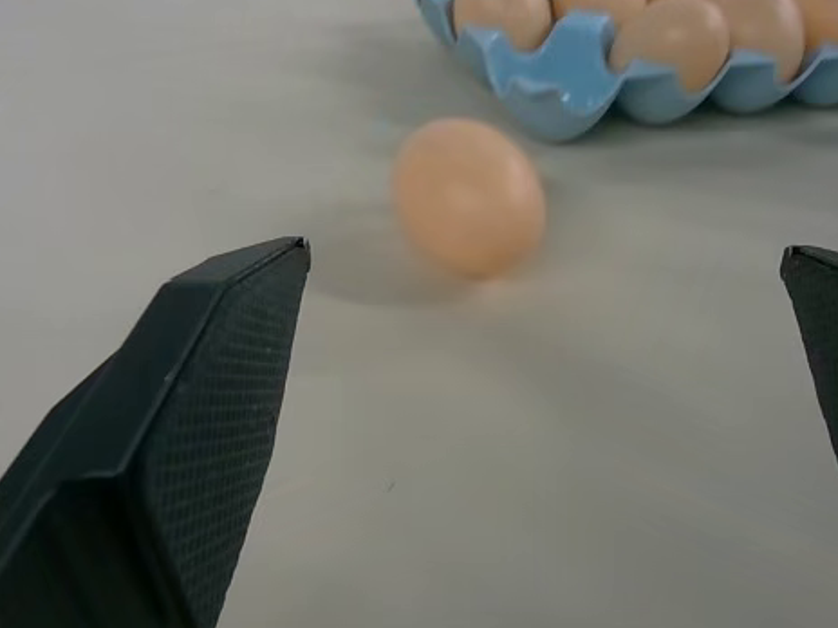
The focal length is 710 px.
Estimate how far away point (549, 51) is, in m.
0.278
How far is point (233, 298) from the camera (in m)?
0.076
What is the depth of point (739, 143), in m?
0.291
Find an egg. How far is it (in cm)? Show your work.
Location: (676, 33)
Edges: (625, 25), (728, 53)
Size in the image = √((728 − 625)² + (53 − 25)²) = 107 px
True size ≈ 4.1 cm
Depth = focal length × true size / size in the image = 710 × 4.1 / 107 = 27.2 cm
